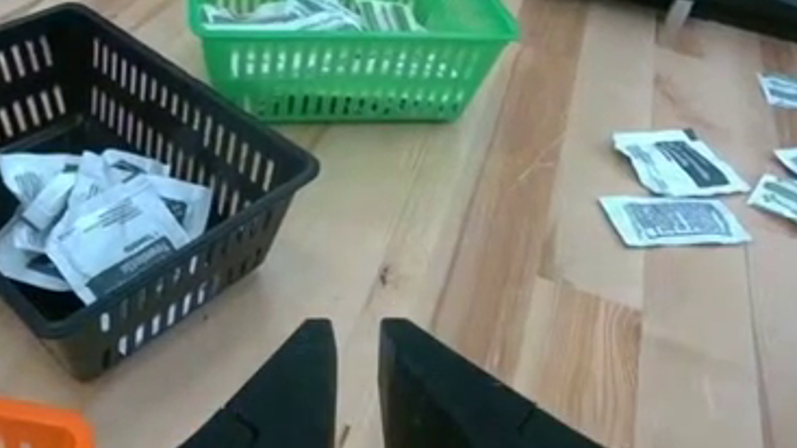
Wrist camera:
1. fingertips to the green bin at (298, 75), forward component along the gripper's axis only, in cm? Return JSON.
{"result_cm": 23.9}
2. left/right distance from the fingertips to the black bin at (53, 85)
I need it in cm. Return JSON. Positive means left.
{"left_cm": 12.4}
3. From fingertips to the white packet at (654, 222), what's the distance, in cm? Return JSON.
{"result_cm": 26.7}
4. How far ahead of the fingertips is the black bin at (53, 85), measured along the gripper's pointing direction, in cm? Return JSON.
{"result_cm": 23.4}
